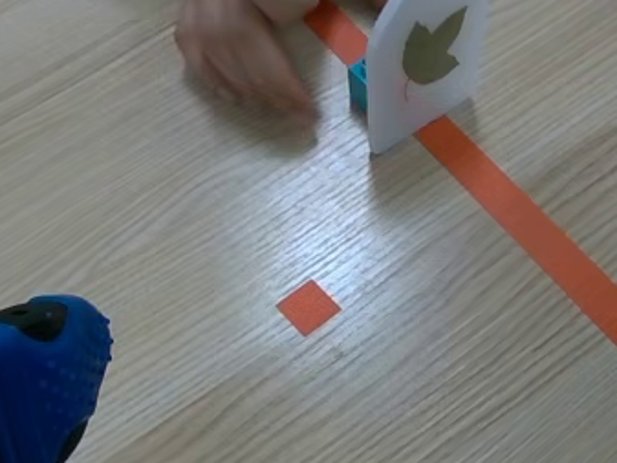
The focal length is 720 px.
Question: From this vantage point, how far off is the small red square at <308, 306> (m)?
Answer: Somewhere near 0.309 m.

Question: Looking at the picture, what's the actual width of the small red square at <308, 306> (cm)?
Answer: That'd be about 2.1 cm.

